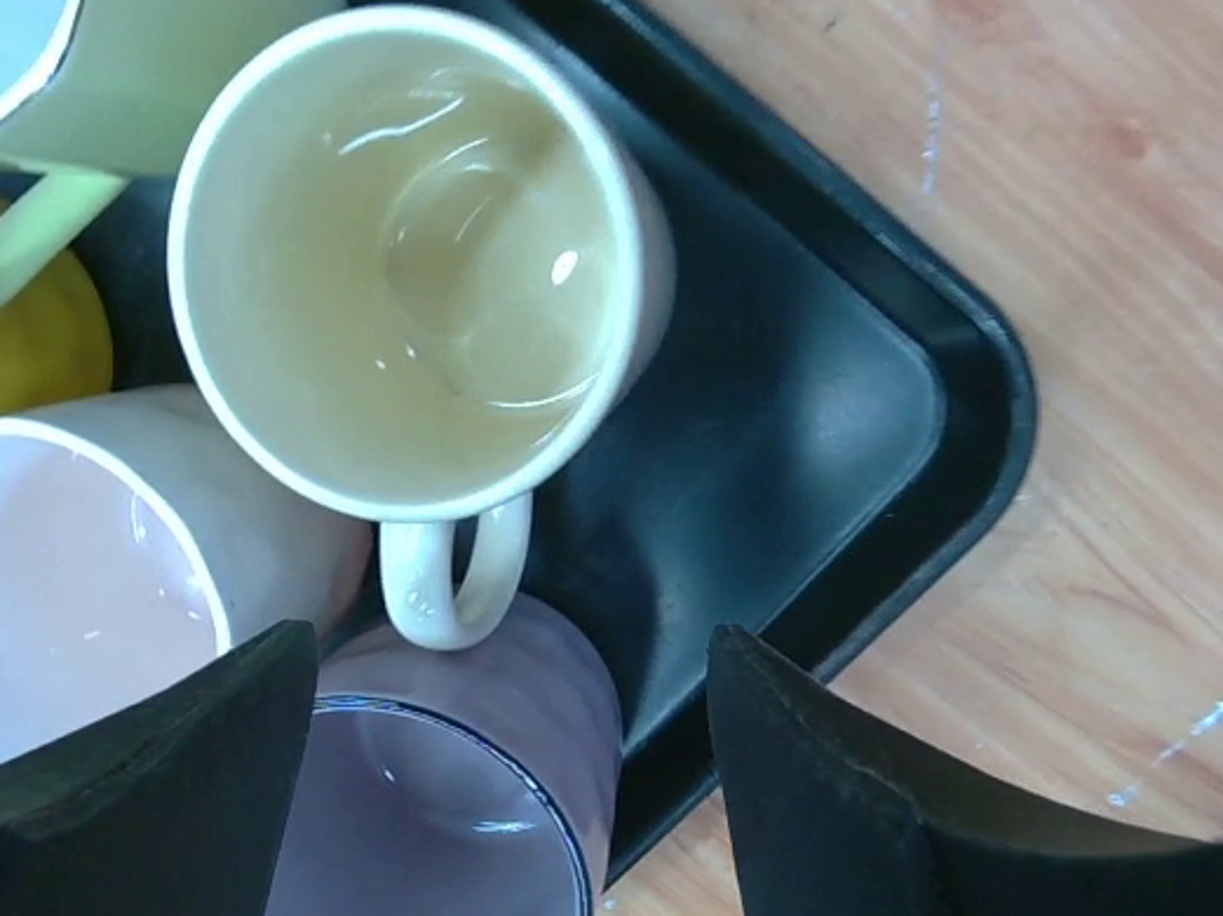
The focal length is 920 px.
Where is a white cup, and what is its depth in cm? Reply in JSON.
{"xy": [421, 252], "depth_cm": 23.2}
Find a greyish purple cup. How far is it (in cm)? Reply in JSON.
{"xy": [442, 860], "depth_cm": 25.9}
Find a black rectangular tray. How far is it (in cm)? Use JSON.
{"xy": [822, 438], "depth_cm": 23.2}
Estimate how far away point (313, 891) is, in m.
0.227
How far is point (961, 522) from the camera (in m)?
0.209
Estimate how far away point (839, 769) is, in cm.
8.7
